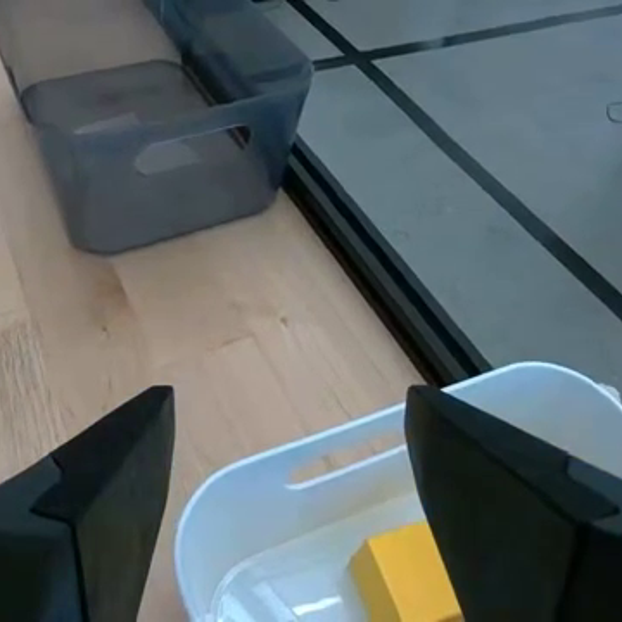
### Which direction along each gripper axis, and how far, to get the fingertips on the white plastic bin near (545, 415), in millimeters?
87 to the right, 37 down, 59 forward

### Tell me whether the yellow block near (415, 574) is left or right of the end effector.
right

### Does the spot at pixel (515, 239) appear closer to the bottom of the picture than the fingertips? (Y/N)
N.

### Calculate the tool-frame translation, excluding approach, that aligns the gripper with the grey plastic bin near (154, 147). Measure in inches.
1.9 to the left, 1.4 up

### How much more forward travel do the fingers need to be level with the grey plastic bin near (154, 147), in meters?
0.171

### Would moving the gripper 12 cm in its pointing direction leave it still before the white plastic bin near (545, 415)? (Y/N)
N.

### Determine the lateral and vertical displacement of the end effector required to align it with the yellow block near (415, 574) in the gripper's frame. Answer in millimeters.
46 to the right, 86 down

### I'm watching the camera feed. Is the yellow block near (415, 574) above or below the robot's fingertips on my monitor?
Below.

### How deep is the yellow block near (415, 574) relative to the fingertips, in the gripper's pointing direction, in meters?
0.042

